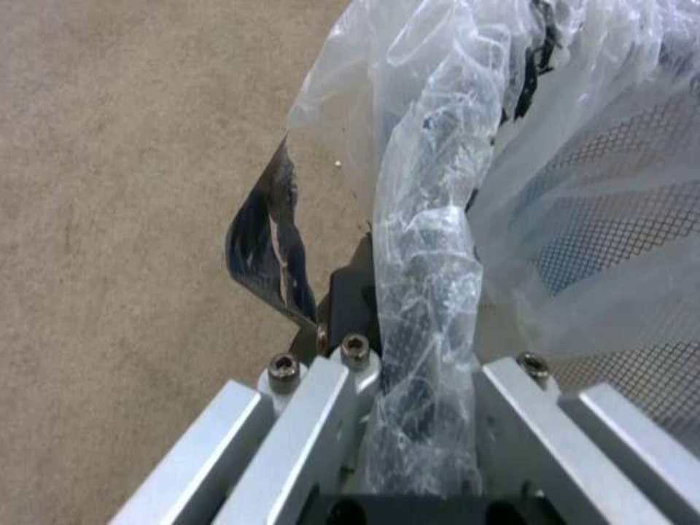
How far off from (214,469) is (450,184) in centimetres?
7.9

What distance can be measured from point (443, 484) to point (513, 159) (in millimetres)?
97

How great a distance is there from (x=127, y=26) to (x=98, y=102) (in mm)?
138

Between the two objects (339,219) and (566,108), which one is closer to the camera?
(566,108)

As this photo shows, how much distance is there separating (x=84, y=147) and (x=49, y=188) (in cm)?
6.0

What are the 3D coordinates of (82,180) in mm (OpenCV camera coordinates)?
(-350, -82, 459)

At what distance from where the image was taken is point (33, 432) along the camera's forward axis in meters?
0.342

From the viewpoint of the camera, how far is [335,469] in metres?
0.087

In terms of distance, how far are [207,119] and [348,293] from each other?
49.7cm

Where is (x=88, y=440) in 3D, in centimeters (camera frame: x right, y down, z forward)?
(-25.9, 12.9, 34.8)

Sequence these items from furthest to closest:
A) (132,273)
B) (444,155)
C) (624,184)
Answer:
(132,273) > (624,184) > (444,155)

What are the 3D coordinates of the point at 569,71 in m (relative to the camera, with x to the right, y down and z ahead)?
(0.074, -0.049, 0.121)

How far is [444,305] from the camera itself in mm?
96

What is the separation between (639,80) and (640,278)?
0.299 feet

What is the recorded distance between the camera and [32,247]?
1.356 feet

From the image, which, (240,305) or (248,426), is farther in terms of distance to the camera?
(240,305)

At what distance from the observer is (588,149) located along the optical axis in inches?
6.50

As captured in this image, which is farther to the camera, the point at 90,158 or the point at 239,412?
the point at 90,158

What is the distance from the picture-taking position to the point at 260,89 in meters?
0.577

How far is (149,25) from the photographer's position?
1.944 ft

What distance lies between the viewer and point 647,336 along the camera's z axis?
0.193 meters

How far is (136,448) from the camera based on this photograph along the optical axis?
352 mm

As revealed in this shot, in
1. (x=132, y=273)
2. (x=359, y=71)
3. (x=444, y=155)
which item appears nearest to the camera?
(x=444, y=155)
